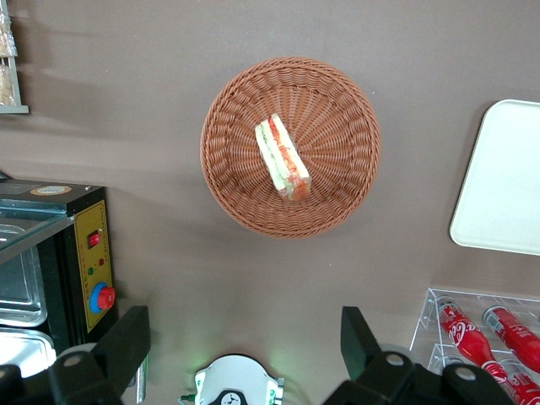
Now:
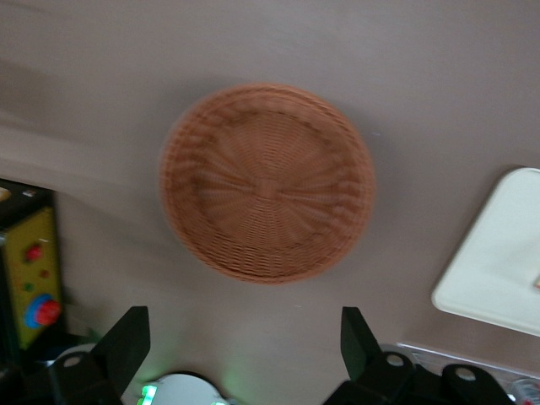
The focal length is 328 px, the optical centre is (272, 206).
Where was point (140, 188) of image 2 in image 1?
[180, 172]
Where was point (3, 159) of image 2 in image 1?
[63, 165]
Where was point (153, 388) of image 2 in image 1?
[203, 375]
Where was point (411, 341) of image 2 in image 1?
[439, 284]
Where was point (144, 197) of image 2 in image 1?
[184, 180]
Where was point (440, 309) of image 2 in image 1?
[461, 244]
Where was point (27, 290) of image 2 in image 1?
[91, 274]
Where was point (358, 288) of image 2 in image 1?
[382, 238]
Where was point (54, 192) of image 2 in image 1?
[106, 188]
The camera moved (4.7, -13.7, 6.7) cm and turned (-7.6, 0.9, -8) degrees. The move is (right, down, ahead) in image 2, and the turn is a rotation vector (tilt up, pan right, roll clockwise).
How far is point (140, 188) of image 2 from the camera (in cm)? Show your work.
Same point in image 1: (180, 172)
Lens distortion: small
Without the rotation = (180, 172) rotated by (7.6, -0.9, 8) degrees = (181, 114)
Shift in y = 114 - 188 = -74 px
Pixels from centre = 114 - 206 = -92 px
Depth = (focal length * move down - pixels from centre * move ahead) / shift = (328 * (-13.7) - (-92) * 6.7) / (-74) = (-4493.6 - (-616.4)) / (-74) = -3877.2 / (-74) = 52.4 cm
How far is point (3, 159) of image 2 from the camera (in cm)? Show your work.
Same point in image 1: (63, 165)
Lens distortion: small
Without the rotation = (63, 165) rotated by (7.6, -0.9, 8) degrees = (60, 89)
Shift in y = 89 - 159 = -70 px
Pixels from centre = 89 - 206 = -117 px
Depth = (focal length * move down - pixels from centre * move ahead) / shift = (328 * (-13.7) - (-117) * 6.7) / (-70) = (-4493.6 - (-783.9)) / (-70) = -3709.7 / (-70) = 53.0 cm
